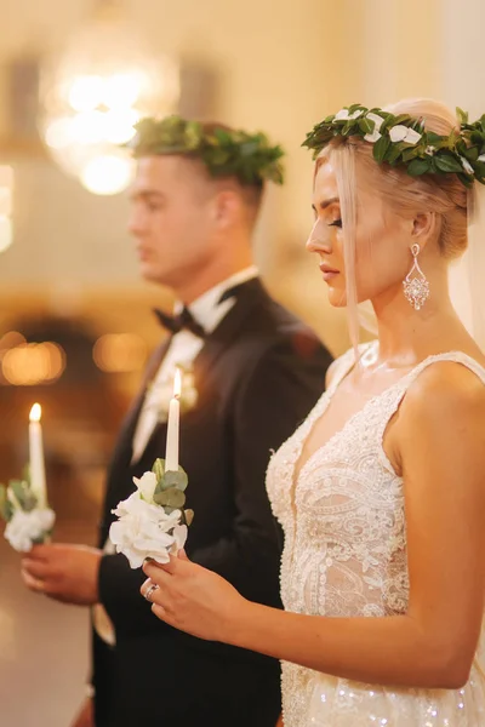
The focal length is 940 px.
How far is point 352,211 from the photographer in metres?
1.72

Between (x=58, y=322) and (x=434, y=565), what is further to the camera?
(x=58, y=322)

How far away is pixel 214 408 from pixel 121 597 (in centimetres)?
55

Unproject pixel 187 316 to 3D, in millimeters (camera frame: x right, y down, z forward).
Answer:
(-167, -141, 2842)

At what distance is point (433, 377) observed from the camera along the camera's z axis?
1.59 m

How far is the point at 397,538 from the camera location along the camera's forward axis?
1.65 meters

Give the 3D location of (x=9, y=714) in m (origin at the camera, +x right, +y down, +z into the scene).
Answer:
(-1.13, 1.69, 4.54)

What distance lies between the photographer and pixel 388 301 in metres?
1.78

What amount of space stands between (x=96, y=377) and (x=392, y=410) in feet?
27.9

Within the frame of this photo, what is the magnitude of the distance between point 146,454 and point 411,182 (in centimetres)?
120

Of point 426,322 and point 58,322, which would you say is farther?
point 58,322

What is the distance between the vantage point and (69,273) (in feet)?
31.0

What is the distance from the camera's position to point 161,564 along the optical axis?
1552 millimetres

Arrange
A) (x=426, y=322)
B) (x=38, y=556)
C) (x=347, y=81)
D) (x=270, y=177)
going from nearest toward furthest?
(x=426, y=322)
(x=38, y=556)
(x=270, y=177)
(x=347, y=81)

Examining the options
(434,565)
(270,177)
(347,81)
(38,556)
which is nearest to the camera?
(434,565)

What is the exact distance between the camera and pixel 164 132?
2.86m

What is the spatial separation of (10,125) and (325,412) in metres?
7.97

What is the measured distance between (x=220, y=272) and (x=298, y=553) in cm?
123

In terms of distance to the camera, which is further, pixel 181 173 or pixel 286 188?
pixel 286 188

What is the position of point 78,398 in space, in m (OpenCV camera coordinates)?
(-1.72, 0.36, 9.86)

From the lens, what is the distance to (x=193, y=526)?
97.8 inches

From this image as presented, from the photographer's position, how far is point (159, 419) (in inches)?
103

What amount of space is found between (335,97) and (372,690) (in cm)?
822
